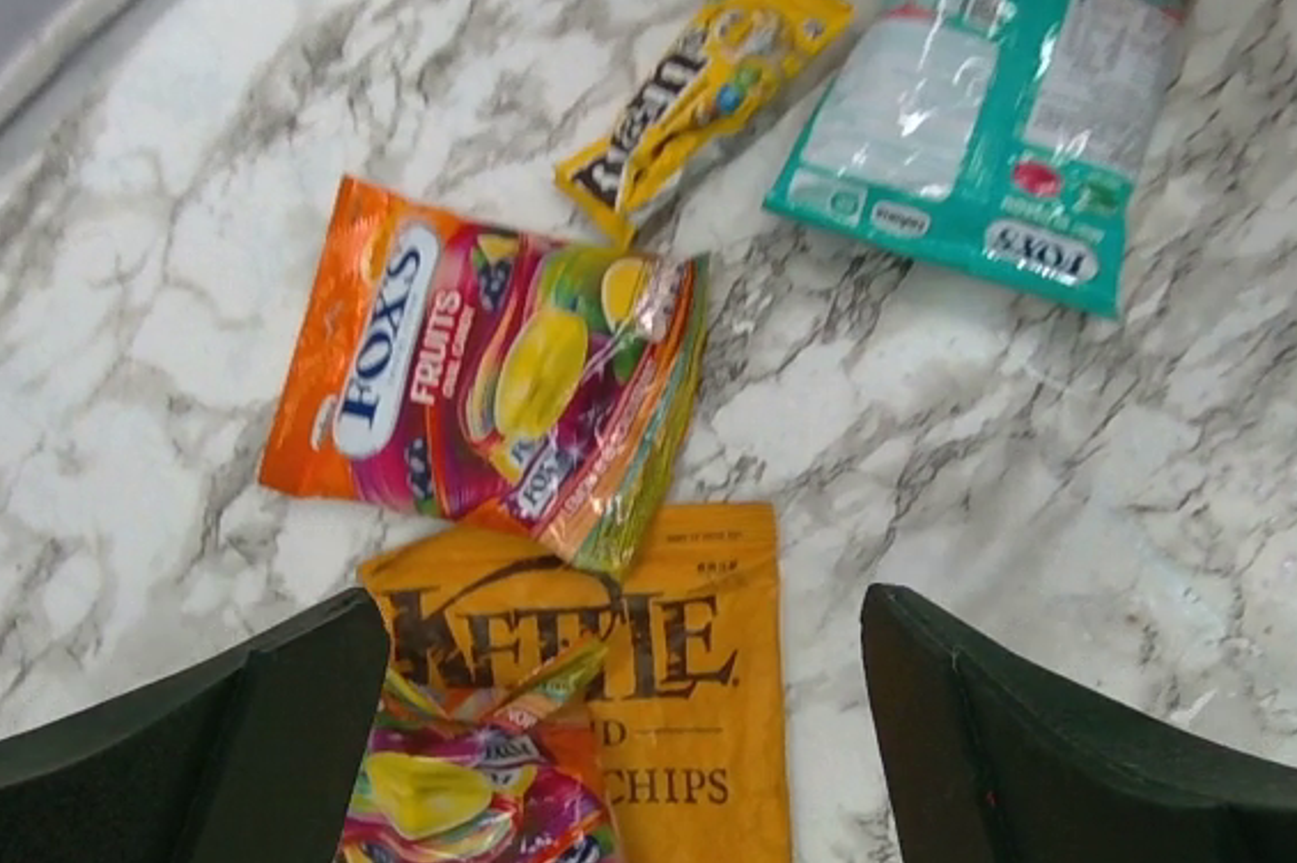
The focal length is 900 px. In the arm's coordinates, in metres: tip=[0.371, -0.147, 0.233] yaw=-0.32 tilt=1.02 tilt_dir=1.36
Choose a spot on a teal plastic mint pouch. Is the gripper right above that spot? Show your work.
Teal plastic mint pouch: pixel (974, 138)
Going straight down, the gripper lands at: (731, 610)
Offset right in the picture: about 0.095 m
Offset up in the picture: about 0.169 m
Picture right, in the arm's axes = (cos(yaw), sin(yaw)) = (cos(-0.32), sin(-0.32)) = (0.949, -0.315)
Picture up, in the arm's axes = (-sin(yaw), cos(yaw)) = (0.315, 0.949)
Move = offset right * picture right + offset up * picture up = 0.095 * (0.949, -0.315) + 0.169 * (0.315, 0.949) = (0.143, 0.130) m
New position = tip + move = (0.371, -0.147) + (0.143, 0.130) = (0.514, -0.017) m
Length of the move = sqrt(0.143^2 + 0.130^2) = 0.193 m
Lined up (within 0.02 m)? 0.193 >= 0.02, so no
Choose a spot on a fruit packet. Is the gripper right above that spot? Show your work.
Fruit packet: pixel (490, 377)
Going straight down, the gripper lands at: (731, 610)
Offset right in the picture: about -0.088 m
Offset up in the picture: about 0.089 m
Picture right, in the arm's axes = (cos(yaw), sin(yaw)) = (cos(-0.32), sin(-0.32)) = (0.949, -0.315)
Picture up, in the arm's axes = (-sin(yaw), cos(yaw)) = (0.315, 0.949)
Move = offset right * picture right + offset up * picture up = -0.088 * (0.949, -0.315) + 0.089 * (0.315, 0.949) = (-0.055, 0.112) m
New position = tip + move = (0.371, -0.147) + (-0.055, 0.112) = (0.316, -0.035) m
Length of the move = sqrt((-0.055)^2 + 0.112^2) = 0.125 m
Lined up (within 0.02 m)? 0.125 >= 0.02, so no
